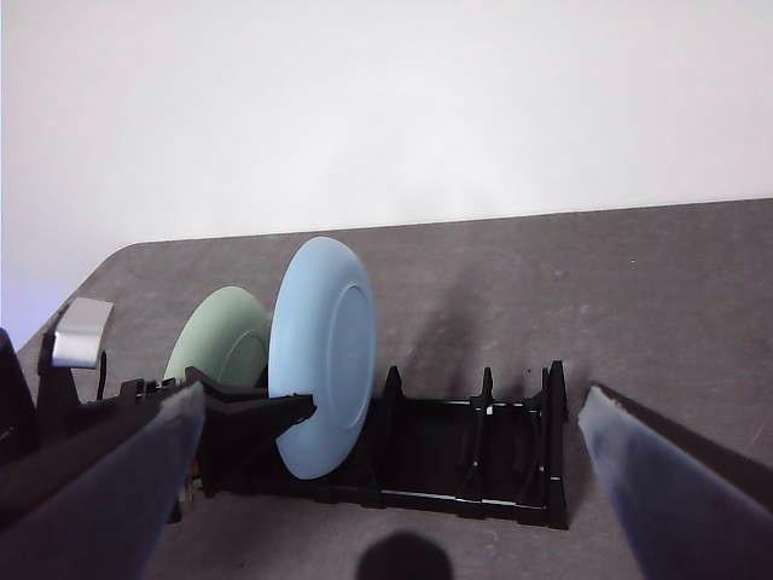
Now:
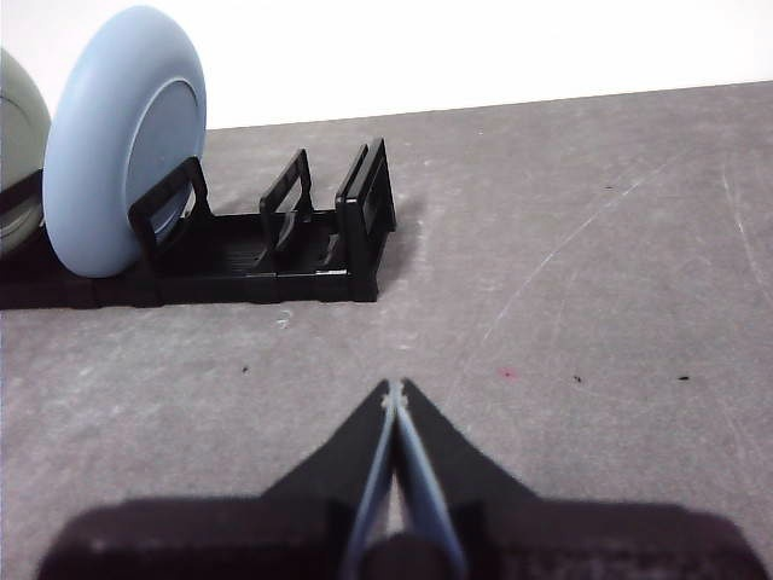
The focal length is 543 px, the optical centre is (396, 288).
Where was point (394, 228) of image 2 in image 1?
[567, 417]
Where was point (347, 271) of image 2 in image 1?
[544, 507]
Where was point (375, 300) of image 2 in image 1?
[567, 528]
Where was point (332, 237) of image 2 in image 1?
[517, 443]
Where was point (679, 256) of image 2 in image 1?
out of view
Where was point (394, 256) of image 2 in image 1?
[575, 463]
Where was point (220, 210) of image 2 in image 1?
[400, 368]
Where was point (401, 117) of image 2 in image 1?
[545, 222]
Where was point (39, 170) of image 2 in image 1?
[265, 366]
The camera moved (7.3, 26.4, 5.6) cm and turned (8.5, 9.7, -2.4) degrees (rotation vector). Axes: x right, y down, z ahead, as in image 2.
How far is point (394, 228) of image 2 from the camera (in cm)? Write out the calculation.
Match in image 1: (567, 417)
Lens distortion: small
Corrected for the turn = (567, 417) rotated by (-8.5, -9.7, 2.4) degrees = (469, 505)
Shift in y = 505 - 228 = 277 px
Pixels from centre = 505 - 288 = 217 px
Depth = (focal length * move down - pixels from centre * move ahead) / shift = (543 * 26.4 - 217 * 5.6) / 277 = (14335.2 - 1215.2) / 277 = 13120 / 277 = 47.4 cm
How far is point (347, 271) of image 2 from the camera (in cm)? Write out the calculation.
Match in image 1: (544, 507)
Lens distortion: small
Corrected for the turn = (544, 507) rotated by (-8.5, -9.7, 2.4) degrees = (445, 603)
Shift in y = 603 - 271 = 332 px
Pixels from centre = 603 - 288 = 315 px
Depth = (focal length * move down - pixels from centre * move ahead) / shift = (543 * 26.4 - 315 * 5.6) / 332 = (14335.2 - 1764) / 332 = 12571.2 / 332 = 37.9 cm
